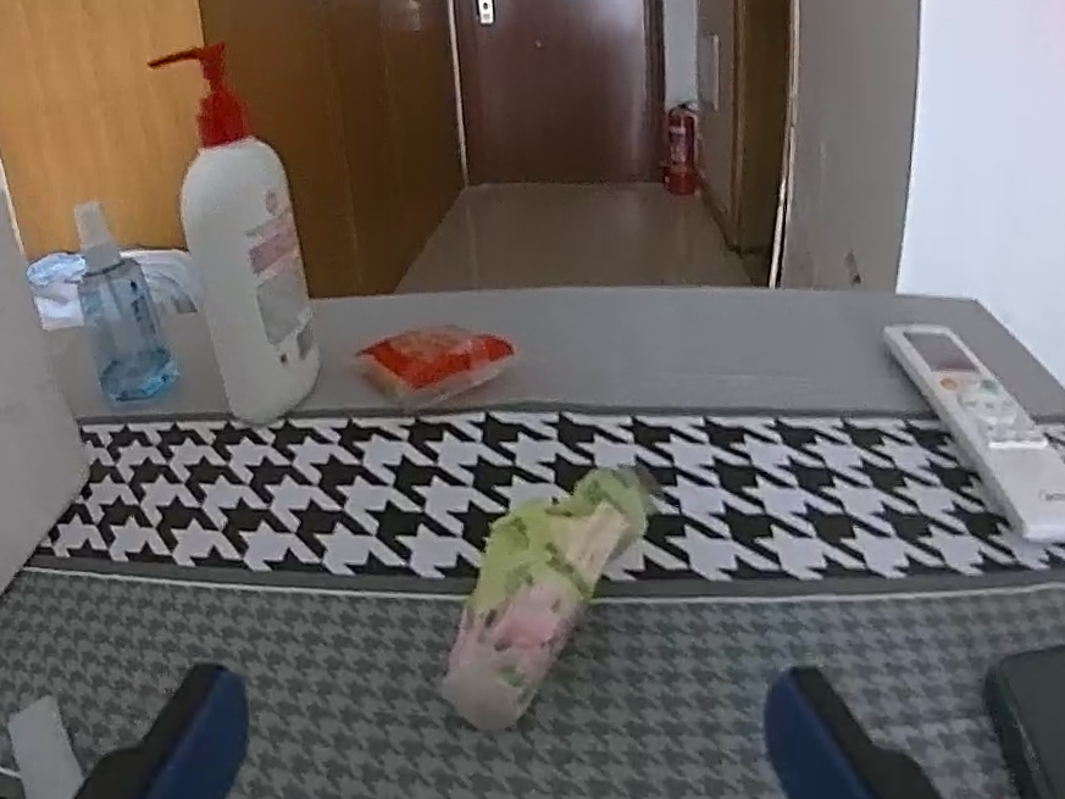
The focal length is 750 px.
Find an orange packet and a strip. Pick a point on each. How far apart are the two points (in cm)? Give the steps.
Orange packet: pixel (438, 361), depth ≈ 37.4 cm
Strip: pixel (42, 745), depth ≈ 20.8 cm
Offset in the image plane ≈ 19.5 cm
Depth offset = 37.4 − 20.8 = 16.6 cm
Total distance = √(offset in the image plane² + depth offset²) = √(19.5² + 16.6²) = 25.6 cm
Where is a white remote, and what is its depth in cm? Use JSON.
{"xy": [993, 422], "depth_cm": 30.5}
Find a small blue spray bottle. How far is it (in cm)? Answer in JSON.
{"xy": [121, 337], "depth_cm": 39.8}
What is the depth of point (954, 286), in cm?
116.4
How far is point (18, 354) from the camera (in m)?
0.290
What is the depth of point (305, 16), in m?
1.601
